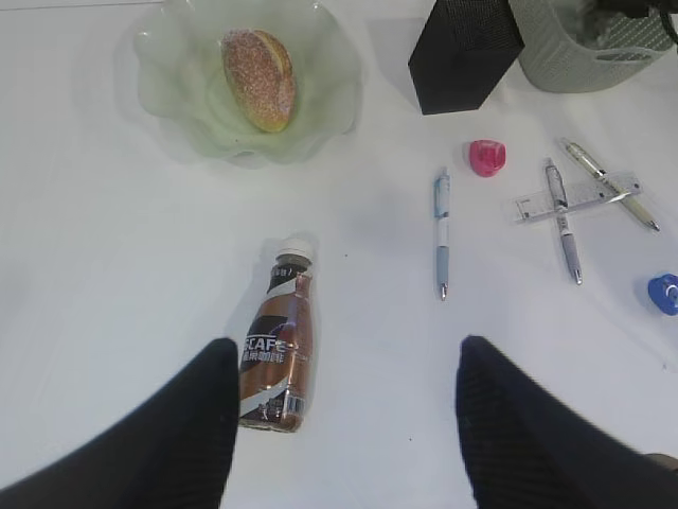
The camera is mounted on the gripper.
Query: will need to grip the coffee, how wide is it
(in centimetres) Return JSON.
Result: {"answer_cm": 5.7}
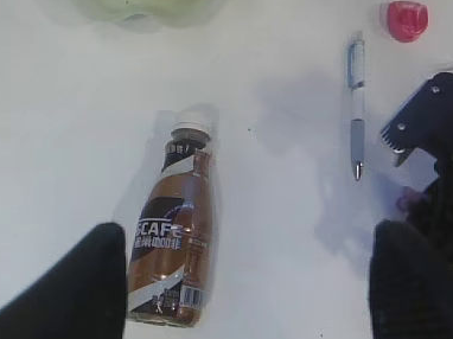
Query: will need to grip the pink sharpener, how wide is it
(in centimetres) Return JSON.
Result: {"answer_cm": 3.7}
